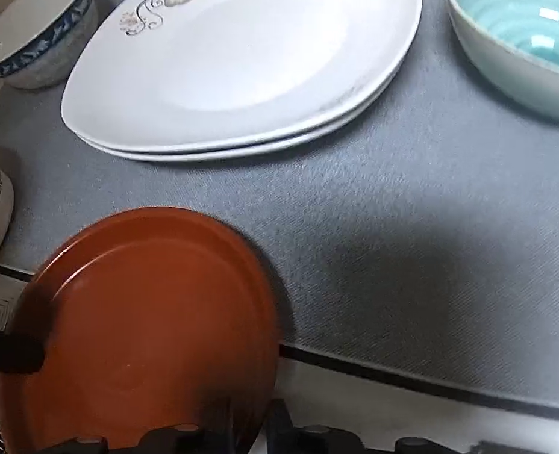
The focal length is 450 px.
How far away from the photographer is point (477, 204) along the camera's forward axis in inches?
7.28

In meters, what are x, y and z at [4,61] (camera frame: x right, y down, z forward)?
(-0.206, -0.138, 0.283)

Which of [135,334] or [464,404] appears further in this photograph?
[135,334]

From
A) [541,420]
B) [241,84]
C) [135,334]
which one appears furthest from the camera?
[241,84]

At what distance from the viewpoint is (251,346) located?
167 mm

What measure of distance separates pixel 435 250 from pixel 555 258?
0.054 metres

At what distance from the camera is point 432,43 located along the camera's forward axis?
0.783 feet

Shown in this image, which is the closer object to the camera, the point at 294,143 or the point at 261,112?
the point at 294,143

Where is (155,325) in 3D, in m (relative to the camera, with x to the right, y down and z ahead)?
(-0.052, 0.041, 0.181)

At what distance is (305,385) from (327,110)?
114mm

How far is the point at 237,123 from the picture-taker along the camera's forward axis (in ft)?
0.749

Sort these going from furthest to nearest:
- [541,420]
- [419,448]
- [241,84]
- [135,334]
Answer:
[241,84]
[135,334]
[541,420]
[419,448]

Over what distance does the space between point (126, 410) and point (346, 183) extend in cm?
14.0

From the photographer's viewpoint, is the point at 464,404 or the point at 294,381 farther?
the point at 294,381

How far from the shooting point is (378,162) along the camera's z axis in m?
0.208

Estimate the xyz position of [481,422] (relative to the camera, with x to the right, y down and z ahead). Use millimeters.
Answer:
(76, 69, 142)

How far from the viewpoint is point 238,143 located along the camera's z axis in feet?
0.644

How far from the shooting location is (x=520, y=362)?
0.149m

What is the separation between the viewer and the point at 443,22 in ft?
0.809

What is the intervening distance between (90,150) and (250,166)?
0.388 feet

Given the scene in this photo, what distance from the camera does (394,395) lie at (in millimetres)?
156

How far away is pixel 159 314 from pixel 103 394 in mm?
44

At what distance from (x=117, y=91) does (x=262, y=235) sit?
5.87 inches
